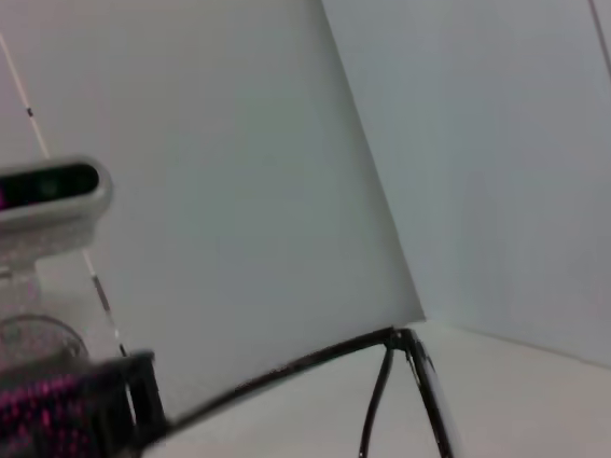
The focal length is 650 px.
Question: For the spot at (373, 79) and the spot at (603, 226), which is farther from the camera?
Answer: the spot at (373, 79)

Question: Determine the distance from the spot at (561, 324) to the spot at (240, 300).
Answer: 375mm

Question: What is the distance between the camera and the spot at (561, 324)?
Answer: 621mm

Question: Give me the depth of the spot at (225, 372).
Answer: 803mm

